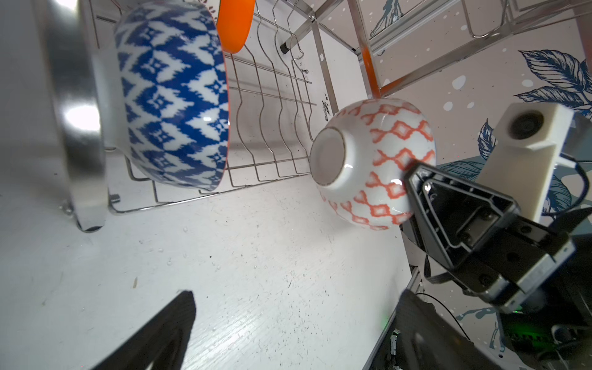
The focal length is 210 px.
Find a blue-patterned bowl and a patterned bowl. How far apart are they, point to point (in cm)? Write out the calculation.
Blue-patterned bowl: at (167, 41), depth ~ 9.8 cm
Patterned bowl: at (377, 136), depth ~ 15.2 cm
Gap across the image ~ 12.4 cm
Depth gap = 15.2 - 9.8 = 5.4 cm
Distance = sqrt(gap across the image**2 + depth gap**2) = sqrt(12.4**2 + 5.4**2) = 13.5 cm
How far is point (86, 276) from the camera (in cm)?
16.2
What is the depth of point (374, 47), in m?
0.719
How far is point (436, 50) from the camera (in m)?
0.620
